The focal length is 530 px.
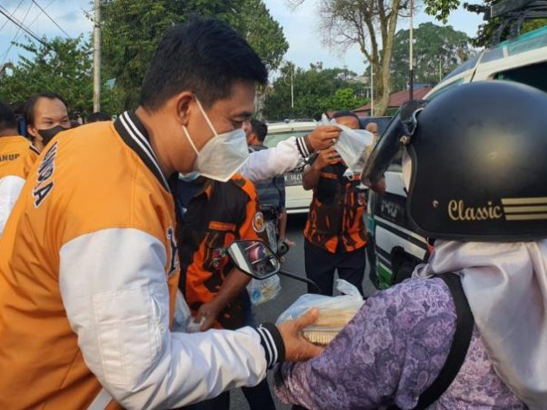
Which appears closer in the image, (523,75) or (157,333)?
(157,333)

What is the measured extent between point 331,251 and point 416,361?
306 centimetres

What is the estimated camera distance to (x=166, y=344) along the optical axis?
1.20m

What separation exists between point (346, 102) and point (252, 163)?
147 ft

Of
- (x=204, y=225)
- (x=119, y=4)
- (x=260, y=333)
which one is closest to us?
(x=260, y=333)

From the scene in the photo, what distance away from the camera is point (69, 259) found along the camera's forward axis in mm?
1159

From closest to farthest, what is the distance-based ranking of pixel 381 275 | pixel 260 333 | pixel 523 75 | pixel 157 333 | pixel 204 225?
pixel 157 333 → pixel 260 333 → pixel 204 225 → pixel 523 75 → pixel 381 275

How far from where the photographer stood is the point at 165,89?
59.9 inches

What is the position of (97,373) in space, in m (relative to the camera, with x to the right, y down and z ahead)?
(-0.39, 0.38, 1.20)

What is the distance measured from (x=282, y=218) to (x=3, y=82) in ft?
71.8

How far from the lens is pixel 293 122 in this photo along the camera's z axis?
9.03 metres

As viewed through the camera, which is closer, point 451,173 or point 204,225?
point 451,173

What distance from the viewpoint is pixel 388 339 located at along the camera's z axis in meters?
1.18

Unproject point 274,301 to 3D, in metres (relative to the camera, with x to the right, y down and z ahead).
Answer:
(0.02, 1.01, 5.53)

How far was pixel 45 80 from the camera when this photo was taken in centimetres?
2204

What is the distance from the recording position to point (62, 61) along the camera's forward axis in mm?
24094

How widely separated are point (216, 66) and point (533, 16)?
9.16ft

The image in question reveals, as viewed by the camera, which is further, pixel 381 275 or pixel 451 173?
pixel 381 275

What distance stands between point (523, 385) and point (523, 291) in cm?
21

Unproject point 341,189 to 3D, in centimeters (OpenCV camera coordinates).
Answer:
(55, -13, 427)

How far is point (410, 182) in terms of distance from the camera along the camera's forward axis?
56.2 inches

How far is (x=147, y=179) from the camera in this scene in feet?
4.33

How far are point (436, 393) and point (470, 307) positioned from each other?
8.7 inches
